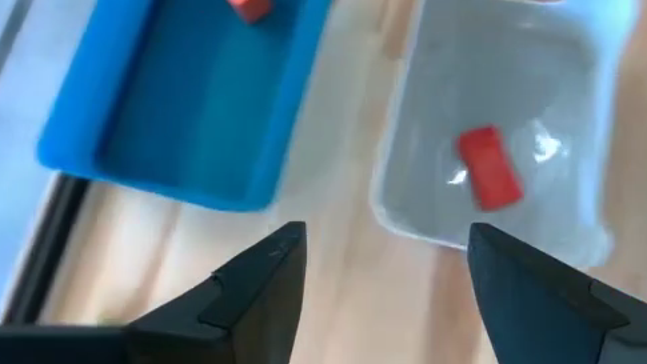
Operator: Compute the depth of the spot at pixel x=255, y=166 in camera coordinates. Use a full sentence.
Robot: In this image, the depth of the spot at pixel x=255, y=166 is roughly 37.8 cm.
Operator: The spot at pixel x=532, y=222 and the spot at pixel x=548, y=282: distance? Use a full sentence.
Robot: The segment joining the spot at pixel x=532, y=222 and the spot at pixel x=548, y=282 has a length of 27.0 cm.
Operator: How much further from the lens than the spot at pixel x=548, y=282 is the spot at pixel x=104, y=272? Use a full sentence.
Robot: Relative to the spot at pixel x=548, y=282, the spot at pixel x=104, y=272 is further back by 31.9 cm.
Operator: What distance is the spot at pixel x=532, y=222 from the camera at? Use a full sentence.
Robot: In this image, the depth of the spot at pixel x=532, y=222 is roughly 31.3 cm.
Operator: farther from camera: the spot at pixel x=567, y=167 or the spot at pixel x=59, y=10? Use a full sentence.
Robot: As for the spot at pixel x=567, y=167 and the spot at pixel x=59, y=10, the farther away is the spot at pixel x=59, y=10.
